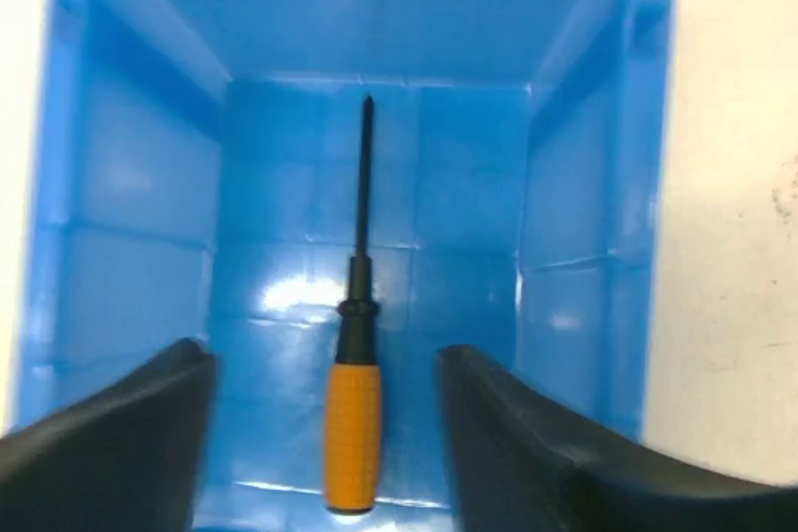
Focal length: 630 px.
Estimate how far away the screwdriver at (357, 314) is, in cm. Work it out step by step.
Physical size ≈ 16.2 cm
Opposite edges: (348, 514), (368, 96)
Apparent size = √((368 - 348)² + (514 - 96)²) = 418 px
Depth = focal length × physical size / apparent size = 630 × 16.2 / 418 = 24.4 cm
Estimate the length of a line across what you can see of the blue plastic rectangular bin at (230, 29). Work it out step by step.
Physical size ≈ 14.8 cm
Opposite edges: (31, 251), (649, 284)
Apparent size = √((649 - 31)² + (284 - 251)²) = 619 px
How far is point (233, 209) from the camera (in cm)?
26.4
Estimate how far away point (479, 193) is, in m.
0.252
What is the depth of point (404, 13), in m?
0.198
